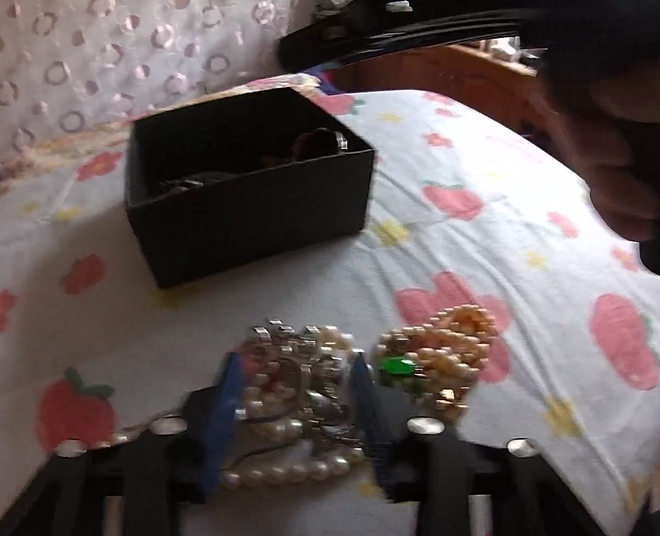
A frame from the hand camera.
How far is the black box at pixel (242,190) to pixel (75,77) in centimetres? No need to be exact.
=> 198 cm
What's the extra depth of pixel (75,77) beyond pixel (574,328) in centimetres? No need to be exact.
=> 106 cm
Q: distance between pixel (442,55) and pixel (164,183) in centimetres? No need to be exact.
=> 151 cm
